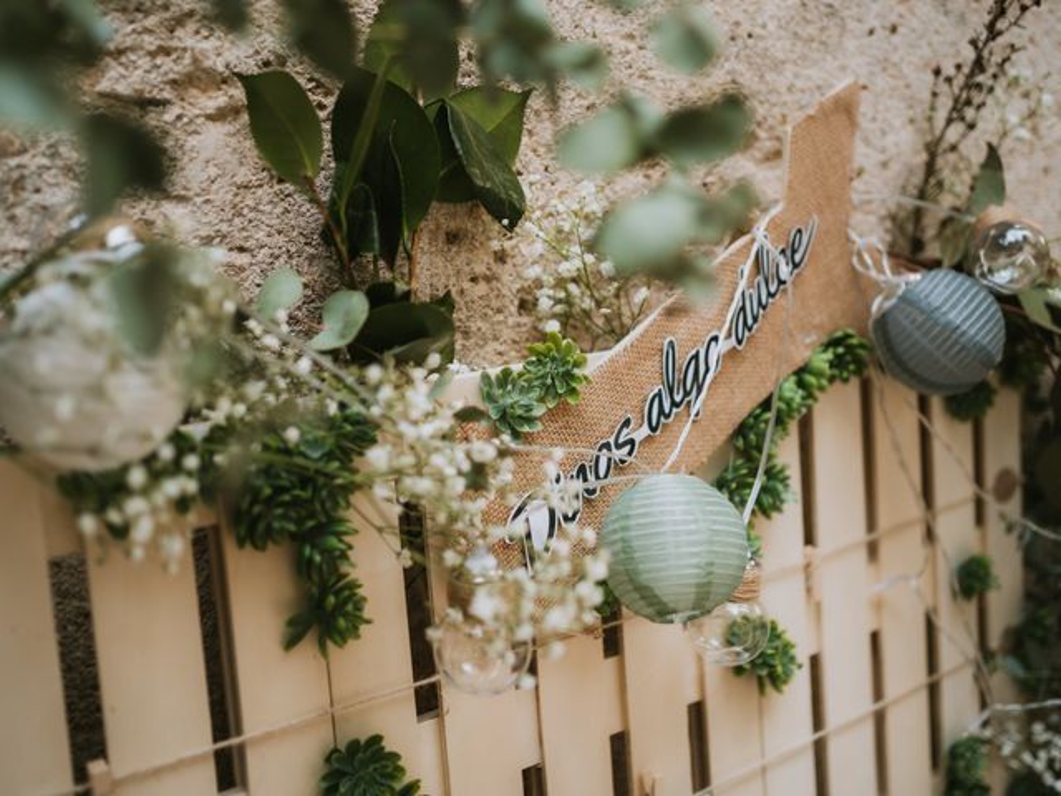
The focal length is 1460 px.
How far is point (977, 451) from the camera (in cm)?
118.3
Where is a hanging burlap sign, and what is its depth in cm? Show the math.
Position in the image: (697, 354)
Opposite edges: (508, 566), (856, 88)
Size in pixels = √((856 - 508)² + (566 - 88)²) = 591 px
Actual size ≈ 37.9 cm
Depth = focal length × actual size / size in pixels = 1460 × 37.9 / 591 = 93.6 cm
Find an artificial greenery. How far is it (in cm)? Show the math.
Position in the image: (390, 155)
Opposite edges: (254, 138), (513, 171)
Size in pixels = √((513 - 254)² + (171 - 138)²) = 261 px
Actual size ≈ 14.5 cm
Depth = focal length × actual size / size in pixels = 1460 × 14.5 / 261 = 81.1 cm
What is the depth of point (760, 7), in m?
1.052
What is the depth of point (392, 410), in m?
0.722
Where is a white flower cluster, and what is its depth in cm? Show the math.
Position in the image: (463, 511)
Opposite edges: (367, 368), (566, 630)
Size in pixels = √((566 - 367)² + (630 - 368)²) = 329 px
Actual size ≈ 16.6 cm
Depth = focal length × actual size / size in pixels = 1460 × 16.6 / 329 = 73.7 cm
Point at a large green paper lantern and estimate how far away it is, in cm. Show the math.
Position in the image: (673, 548)
Opposite edges: (658, 475), (690, 619)
Size in pixels = √((690 - 658)² + (619 - 475)²) = 148 px
Actual size ≈ 8.0 cm
Depth = focal length × actual size / size in pixels = 1460 × 8.0 / 148 = 78.9 cm
